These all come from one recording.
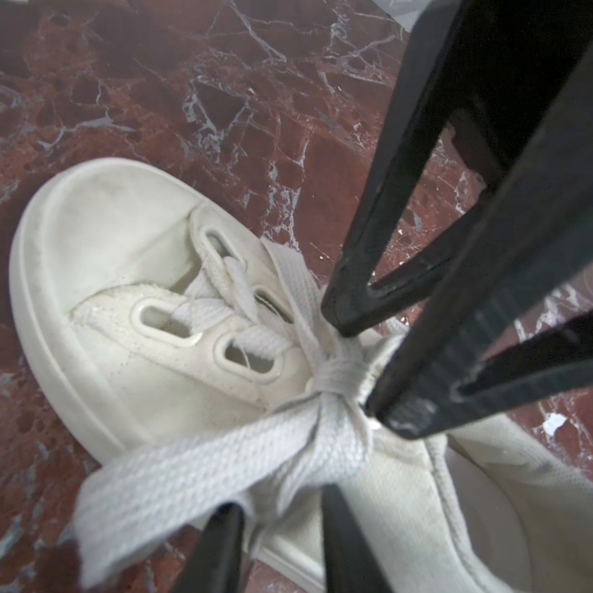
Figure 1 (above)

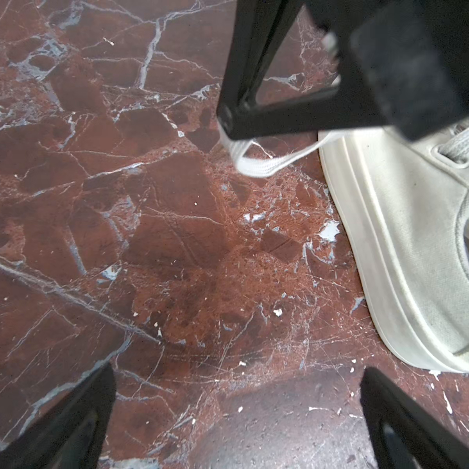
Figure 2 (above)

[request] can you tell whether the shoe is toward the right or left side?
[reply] right
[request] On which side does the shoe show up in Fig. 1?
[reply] left
